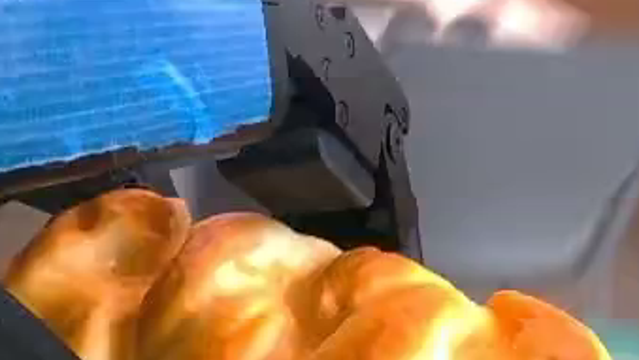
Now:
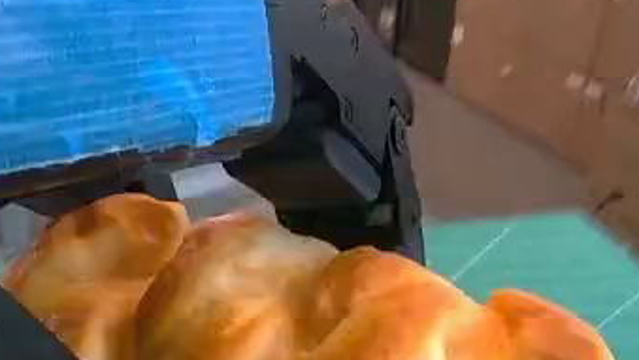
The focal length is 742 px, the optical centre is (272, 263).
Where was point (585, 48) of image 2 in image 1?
out of view
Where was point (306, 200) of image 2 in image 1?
on the gripper
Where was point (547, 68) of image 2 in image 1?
out of view
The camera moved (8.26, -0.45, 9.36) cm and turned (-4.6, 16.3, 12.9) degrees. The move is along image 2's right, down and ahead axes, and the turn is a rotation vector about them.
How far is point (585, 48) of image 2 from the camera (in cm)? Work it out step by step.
Match in image 1: out of view, so can't triangulate
Depth by eye ~ 200.7 cm
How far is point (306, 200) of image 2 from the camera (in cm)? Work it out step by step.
Match in image 1: it moves with the camera, so can't triangulate
Depth by eye ~ 15.0 cm
